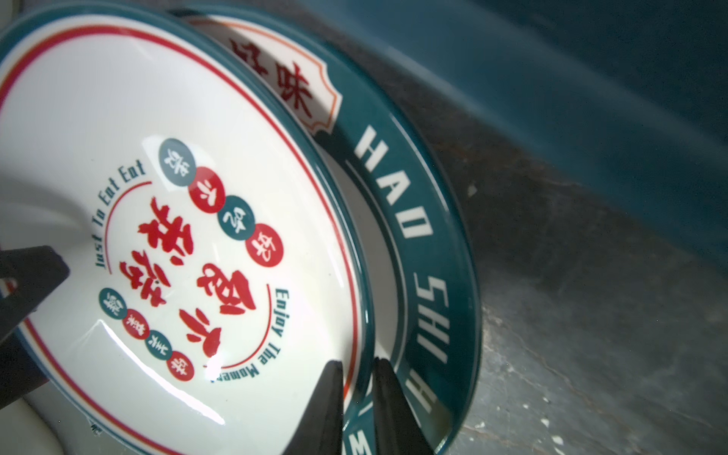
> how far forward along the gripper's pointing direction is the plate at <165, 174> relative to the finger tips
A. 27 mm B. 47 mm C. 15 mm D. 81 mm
B
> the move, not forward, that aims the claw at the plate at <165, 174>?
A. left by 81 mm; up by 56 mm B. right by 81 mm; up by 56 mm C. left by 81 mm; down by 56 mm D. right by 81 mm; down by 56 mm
A
